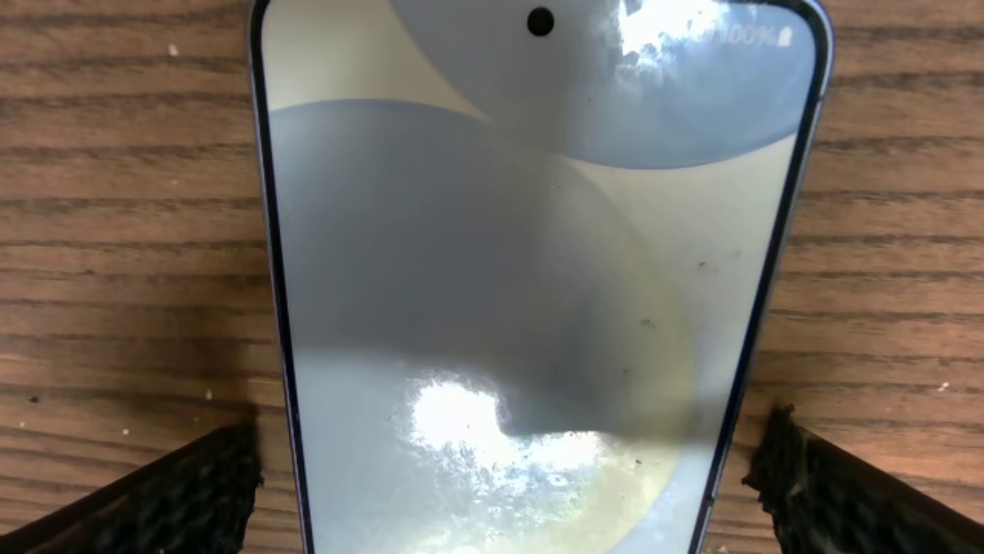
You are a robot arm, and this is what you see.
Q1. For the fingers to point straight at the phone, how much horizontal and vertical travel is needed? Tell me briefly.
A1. Jog 0.6 cm right and 3.2 cm up.

